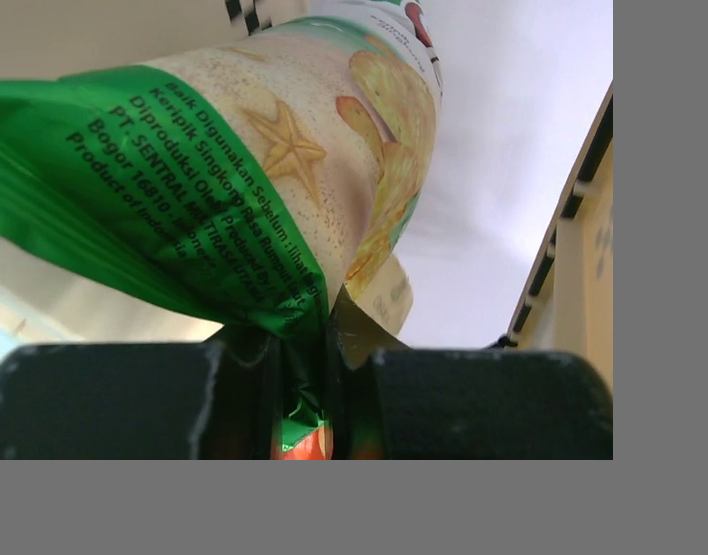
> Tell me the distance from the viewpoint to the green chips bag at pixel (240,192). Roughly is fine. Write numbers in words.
Seven centimetres.
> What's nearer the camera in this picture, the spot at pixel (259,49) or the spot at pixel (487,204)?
The spot at pixel (259,49).
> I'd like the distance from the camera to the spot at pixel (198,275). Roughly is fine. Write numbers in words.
Eight centimetres.
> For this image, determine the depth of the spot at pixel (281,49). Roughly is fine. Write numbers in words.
Eleven centimetres.
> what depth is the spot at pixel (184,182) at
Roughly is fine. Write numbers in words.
Seven centimetres.
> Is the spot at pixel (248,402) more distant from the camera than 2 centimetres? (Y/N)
Y.
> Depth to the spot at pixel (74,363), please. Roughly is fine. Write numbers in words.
Three centimetres.
